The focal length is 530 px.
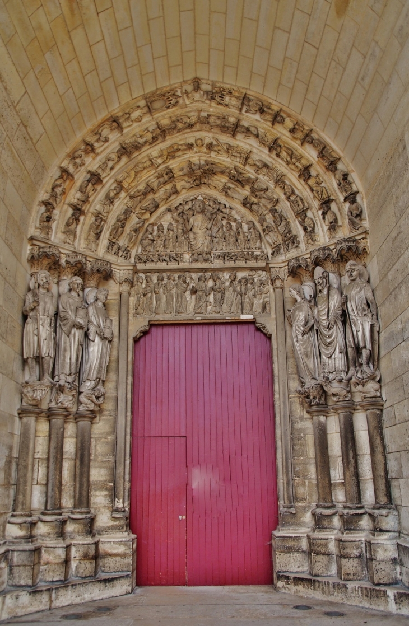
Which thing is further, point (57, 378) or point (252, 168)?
point (252, 168)

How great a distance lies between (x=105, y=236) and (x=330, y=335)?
10.1 feet

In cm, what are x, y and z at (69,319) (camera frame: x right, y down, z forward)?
(-153, 7, 600)

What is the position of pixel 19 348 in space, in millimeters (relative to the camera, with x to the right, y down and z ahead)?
(-2000, 385, 5707)

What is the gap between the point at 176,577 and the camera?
19.7 feet

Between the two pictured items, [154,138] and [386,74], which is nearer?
[386,74]

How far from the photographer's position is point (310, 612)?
15.5 ft

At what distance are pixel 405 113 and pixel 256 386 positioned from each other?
3453 millimetres

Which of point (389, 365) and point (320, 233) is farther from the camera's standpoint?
point (320, 233)

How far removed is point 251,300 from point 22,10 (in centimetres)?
401

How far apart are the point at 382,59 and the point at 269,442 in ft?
14.2

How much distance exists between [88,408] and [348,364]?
116 inches

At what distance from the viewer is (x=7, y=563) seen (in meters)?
5.03

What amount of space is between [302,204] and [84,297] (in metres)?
2.95

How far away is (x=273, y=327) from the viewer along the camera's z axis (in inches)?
260

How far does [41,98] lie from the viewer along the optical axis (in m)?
5.76

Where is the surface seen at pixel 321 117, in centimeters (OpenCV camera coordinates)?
(140, -235, 632)

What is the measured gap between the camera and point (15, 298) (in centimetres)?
566

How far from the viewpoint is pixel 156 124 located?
684 centimetres

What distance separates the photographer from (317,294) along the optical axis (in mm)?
6156

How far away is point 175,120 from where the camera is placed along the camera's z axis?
6898 mm
